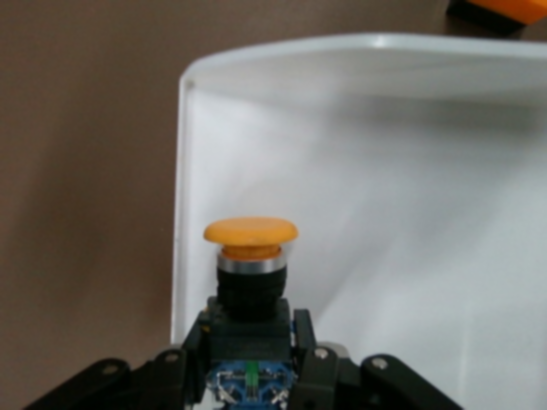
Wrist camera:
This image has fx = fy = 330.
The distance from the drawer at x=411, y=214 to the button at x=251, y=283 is 18.4 cm.
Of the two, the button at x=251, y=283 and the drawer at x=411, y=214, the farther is the drawer.
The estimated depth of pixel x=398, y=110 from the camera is 25.7 cm.
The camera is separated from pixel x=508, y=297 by 29.5 cm.
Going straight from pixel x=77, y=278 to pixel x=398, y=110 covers 39.3 cm.
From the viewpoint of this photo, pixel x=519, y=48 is 11.2 cm away.
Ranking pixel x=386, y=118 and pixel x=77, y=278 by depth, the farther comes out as pixel x=77, y=278.
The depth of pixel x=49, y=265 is 38.9 cm.
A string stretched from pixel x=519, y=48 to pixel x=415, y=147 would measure 15.9 cm.
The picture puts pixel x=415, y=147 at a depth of 26.7 cm.
